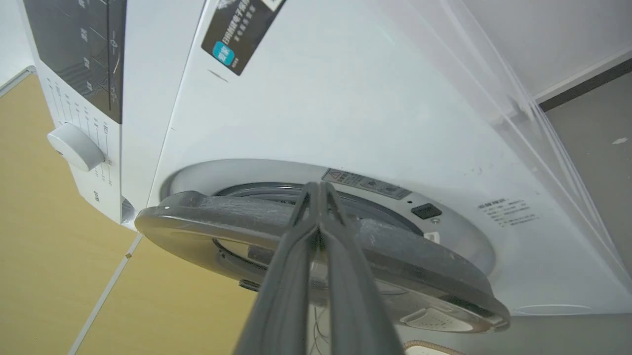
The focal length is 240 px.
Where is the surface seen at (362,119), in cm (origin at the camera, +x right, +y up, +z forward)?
(3.2, 3.7, 15.9)

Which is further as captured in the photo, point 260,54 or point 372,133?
point 372,133

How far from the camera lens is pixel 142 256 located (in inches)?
47.88

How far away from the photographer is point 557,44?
0.53 metres

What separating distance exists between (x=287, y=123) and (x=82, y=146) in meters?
0.27

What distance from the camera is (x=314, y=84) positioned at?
146mm

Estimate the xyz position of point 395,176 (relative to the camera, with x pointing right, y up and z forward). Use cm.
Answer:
(6.4, -0.1, 19.2)

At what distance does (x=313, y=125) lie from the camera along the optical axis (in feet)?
0.56

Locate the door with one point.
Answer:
(237,217)

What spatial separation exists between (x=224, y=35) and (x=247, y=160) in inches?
4.27

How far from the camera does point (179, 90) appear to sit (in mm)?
174

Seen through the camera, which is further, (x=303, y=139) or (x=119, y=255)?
(x=119, y=255)

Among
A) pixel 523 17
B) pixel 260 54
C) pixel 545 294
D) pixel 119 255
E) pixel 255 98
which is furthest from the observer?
pixel 119 255

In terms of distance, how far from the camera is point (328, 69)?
0.451ft

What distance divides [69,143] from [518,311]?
2.431ft

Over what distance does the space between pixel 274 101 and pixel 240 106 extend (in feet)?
0.09

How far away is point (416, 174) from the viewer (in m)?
0.19

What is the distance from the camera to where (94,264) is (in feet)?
3.66
